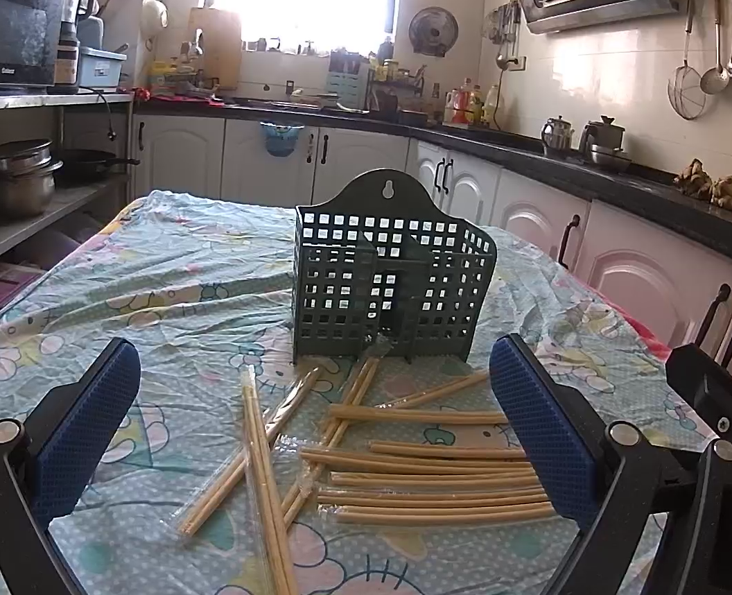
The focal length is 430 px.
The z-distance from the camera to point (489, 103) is 191.7 cm.
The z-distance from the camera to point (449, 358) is 41.0 cm.
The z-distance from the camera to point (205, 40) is 183.9 cm.
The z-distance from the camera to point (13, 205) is 84.9 cm.
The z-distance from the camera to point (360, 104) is 215.2 cm.
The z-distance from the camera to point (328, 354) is 38.1 cm.
